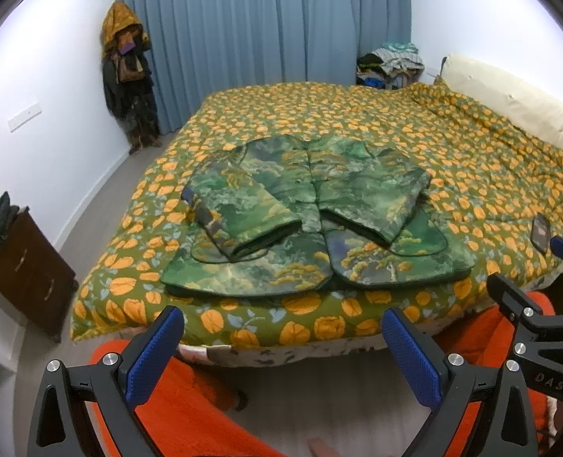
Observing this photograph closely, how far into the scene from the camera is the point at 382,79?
1.994m

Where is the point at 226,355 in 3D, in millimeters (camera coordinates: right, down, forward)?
(-86, 196, 324)

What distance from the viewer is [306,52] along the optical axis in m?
1.951

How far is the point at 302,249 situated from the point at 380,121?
2.956 ft

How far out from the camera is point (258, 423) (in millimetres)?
530

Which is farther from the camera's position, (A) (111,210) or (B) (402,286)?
(A) (111,210)

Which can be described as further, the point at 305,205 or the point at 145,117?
the point at 145,117

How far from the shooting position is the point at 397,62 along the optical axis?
178.0 centimetres

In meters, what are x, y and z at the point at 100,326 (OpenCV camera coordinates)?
(-0.344, 0.179, 0.324)

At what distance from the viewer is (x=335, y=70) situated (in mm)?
2020

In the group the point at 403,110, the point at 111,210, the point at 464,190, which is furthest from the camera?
the point at 111,210

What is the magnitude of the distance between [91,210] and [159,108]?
4.563 ft

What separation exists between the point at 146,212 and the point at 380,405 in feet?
2.908

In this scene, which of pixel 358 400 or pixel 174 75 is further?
pixel 174 75

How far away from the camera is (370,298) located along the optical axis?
320mm

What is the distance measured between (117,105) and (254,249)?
7.658ft

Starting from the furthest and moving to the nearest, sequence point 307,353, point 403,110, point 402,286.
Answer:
point 403,110 → point 307,353 → point 402,286

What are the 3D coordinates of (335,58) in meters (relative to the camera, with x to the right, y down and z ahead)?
(0.544, -1.752, 1.935)

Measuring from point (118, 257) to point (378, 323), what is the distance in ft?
1.684

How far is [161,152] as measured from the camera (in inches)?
81.12

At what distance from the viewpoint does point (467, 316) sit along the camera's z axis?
0.388 metres

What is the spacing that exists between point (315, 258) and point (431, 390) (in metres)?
0.284

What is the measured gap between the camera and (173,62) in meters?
1.846
